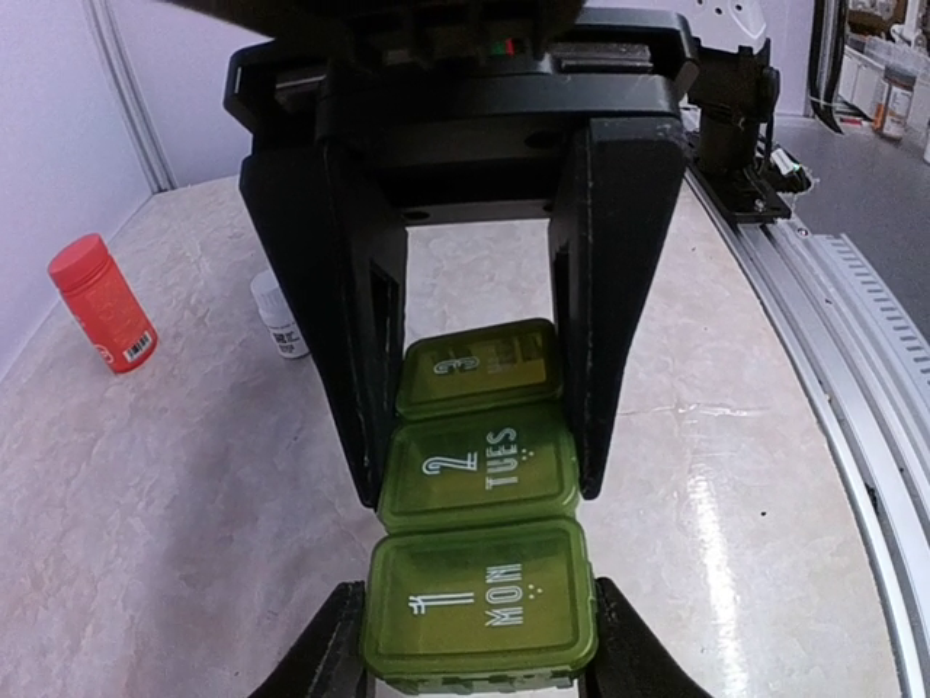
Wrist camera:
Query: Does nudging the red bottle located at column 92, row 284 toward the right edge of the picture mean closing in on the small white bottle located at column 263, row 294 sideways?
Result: yes
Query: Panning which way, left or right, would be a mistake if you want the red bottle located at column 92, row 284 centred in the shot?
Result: right
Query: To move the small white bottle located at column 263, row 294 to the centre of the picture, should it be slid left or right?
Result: right
